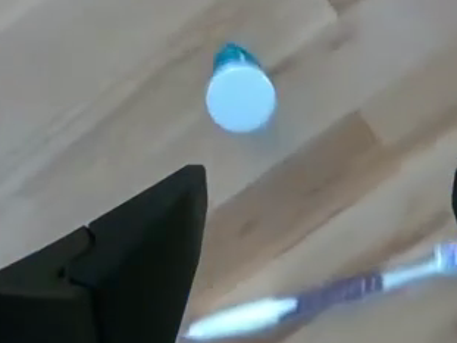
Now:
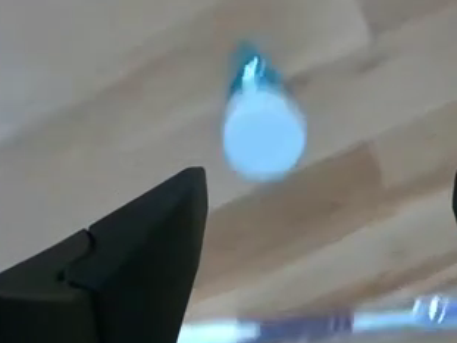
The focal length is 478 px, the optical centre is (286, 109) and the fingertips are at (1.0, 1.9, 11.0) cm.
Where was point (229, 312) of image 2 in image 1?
[267, 287]
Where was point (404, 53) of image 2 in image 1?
[369, 25]
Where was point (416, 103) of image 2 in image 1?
[392, 67]
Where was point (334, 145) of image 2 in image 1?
[326, 119]
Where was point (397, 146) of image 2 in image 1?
[385, 110]
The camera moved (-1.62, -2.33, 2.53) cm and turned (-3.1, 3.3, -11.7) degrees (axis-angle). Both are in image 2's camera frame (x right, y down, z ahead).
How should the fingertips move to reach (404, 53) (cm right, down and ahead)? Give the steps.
Same point in image 1: (369, 25)
Lens distortion: small
Without the rotation = (369, 25) rotated by (3.1, -3.3, 11.7) degrees = (360, 15)
Disparity in x = 360 - 404 = -44 px
Pixels from centre = 360 - 286 = 74 px
Depth = (focal length * move right - pixels from centre * move ahead) / disparity = (478 * (-1.62) - 74 * 2.53) / (-44) = (-774.36 - 187.22) / (-44) = -961.58 / (-44) = 21.9 cm
Right of the camera = (x - centre x) * depth / focal length = (404 - 286) * 21.9 / 478 = 5.4 cm
Down from the camera = (y - centre y) * depth / focal length = (53 - 109) * 21.9 / 478 = -2.6 cm
Offset = (right, down, depth) - fingertips = (5.4, -2.6, 21.9) - (1.0, 1.9, 11.0) = (4.4, -4.5, 10.9) cm
Between the fingers? no
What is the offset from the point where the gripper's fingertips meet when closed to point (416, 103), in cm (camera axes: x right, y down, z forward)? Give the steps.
Same point in image 1: (392, 67)
Lens distortion: small
Without the rotation = (392, 67) rotated by (3.1, -3.3, 11.7) degrees = (373, 61)
Disparity in x = 373 - 416 = -43 px
Pixels from centre = 373 - 286 = 87 px
Depth = (focal length * move right - pixels from centre * move ahead) / disparity = (478 * (-1.62) - 87 * 2.53) / (-43) = (-774.36 - 220.11) / (-43) = -994.47 / (-43) = 23.1 cm
Right of the camera = (x - centre x) * depth / focal length = (416 - 286) * 23.1 / 478 = 6.3 cm
Down from the camera = (y - centre y) * depth / focal length = (103 - 109) * 23.1 / 478 = -0.3 cm
Offset = (right, down, depth) - fingertips = (6.3, -0.3, 23.1) - (1.0, 1.9, 11.0) = (5.3, -2.2, 12.1) cm
Between the fingers? no
